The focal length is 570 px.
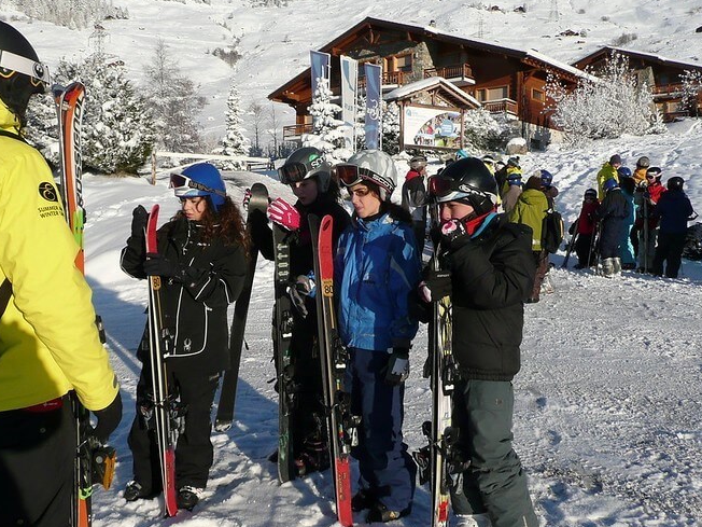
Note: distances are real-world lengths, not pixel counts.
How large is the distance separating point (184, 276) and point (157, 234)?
0.39m

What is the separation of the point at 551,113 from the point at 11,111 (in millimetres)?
37768

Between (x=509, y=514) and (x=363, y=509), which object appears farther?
(x=363, y=509)

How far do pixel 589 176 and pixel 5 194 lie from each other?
69.6 feet

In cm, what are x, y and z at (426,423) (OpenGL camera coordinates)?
(37, -77, -279)

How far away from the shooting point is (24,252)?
5.40ft

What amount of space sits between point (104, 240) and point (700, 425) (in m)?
10.5

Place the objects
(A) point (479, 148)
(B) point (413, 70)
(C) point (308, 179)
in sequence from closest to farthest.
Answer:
(C) point (308, 179) < (A) point (479, 148) < (B) point (413, 70)

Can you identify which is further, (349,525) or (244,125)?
(244,125)

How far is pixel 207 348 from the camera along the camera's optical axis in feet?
10.7

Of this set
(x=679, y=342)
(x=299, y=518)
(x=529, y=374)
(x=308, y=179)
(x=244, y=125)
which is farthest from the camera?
(x=244, y=125)

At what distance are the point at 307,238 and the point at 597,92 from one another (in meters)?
31.7

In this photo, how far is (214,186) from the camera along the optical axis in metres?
3.29

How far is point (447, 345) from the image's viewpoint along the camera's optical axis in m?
2.68

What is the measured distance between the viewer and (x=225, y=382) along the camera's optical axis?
3991mm

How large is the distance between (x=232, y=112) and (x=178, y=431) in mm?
35949

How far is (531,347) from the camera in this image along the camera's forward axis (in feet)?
21.6

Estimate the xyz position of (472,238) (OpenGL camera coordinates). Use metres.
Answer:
(0.59, 0.12, -2.80)

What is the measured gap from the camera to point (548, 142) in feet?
108

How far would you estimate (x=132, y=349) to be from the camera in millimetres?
6572

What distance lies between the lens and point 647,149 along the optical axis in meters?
23.9

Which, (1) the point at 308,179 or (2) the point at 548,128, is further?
(2) the point at 548,128

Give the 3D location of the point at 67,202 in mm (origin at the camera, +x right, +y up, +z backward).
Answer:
(-1218, 263, -2411)
